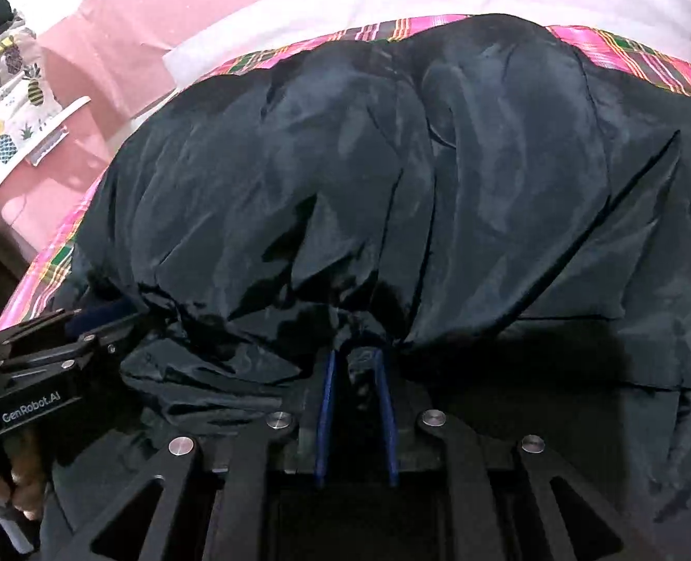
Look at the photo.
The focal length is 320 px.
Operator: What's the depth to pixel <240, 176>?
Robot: 5.1 inches.
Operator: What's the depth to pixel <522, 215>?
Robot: 3.8 inches.
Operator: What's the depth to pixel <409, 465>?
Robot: 2.4 inches.
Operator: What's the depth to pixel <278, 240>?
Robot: 5.0 inches.
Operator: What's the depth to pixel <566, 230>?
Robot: 3.5 inches.
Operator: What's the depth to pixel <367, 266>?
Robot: 4.6 inches.
